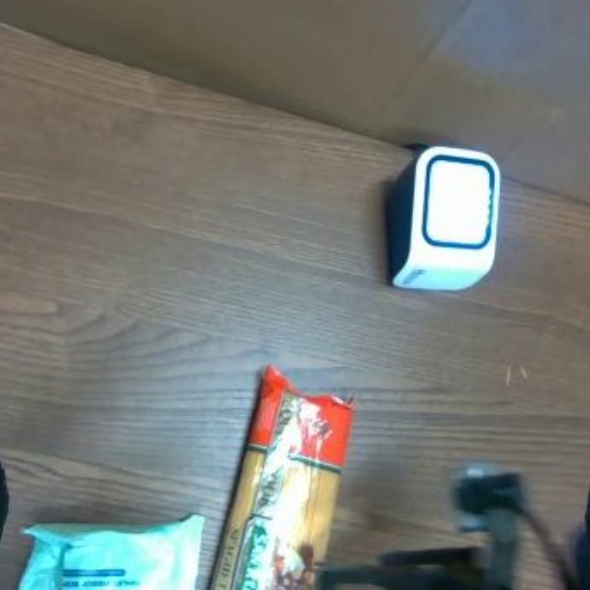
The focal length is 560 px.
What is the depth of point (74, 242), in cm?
49.5
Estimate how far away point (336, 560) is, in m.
0.473
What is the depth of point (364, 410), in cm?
51.8
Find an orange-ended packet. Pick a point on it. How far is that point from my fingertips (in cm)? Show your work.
Where the fingertips would meet: pixel (285, 481), depth ≈ 9.5 cm
Orange-ended packet: pixel (295, 452), depth ≈ 45.5 cm
Ahead = object depth − fingertip depth = 45.5 − 9.5 = 36.0 cm
Right of the fingertips ≈ 0.5 cm
Down from the fingertips ≈ 10.4 cm
Distance = √(ahead² + right² + down²) = √(36.0² + 0.5² + 10.4²) = 37.5 cm
